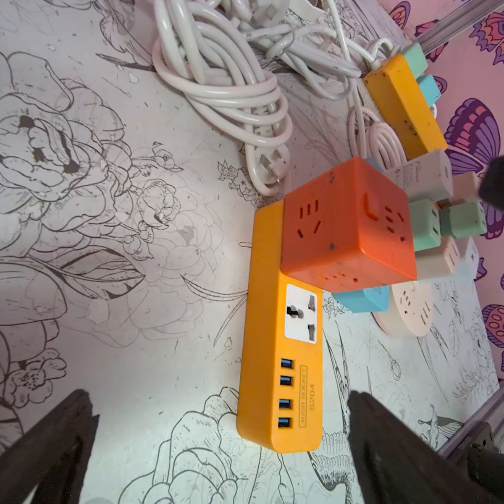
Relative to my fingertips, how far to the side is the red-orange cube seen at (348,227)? 2.7in to the right.
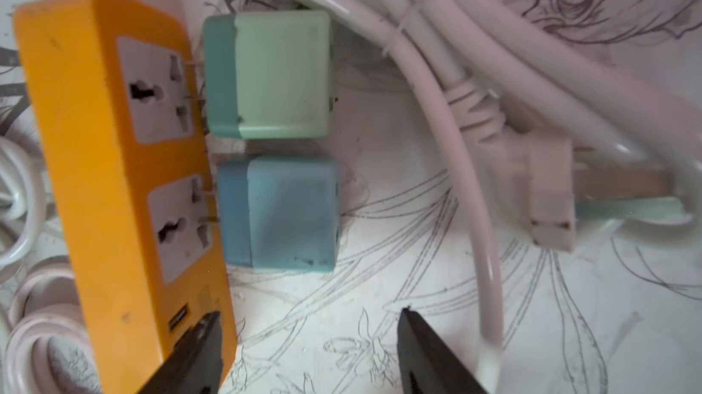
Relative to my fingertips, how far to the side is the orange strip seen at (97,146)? 2.7in to the left.
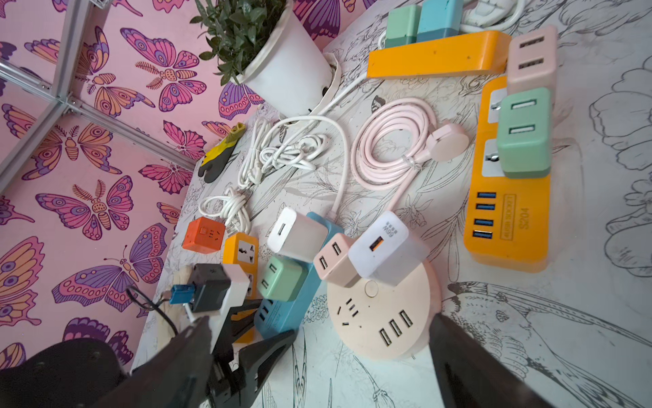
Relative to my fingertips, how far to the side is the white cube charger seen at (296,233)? 1.0in to the left.
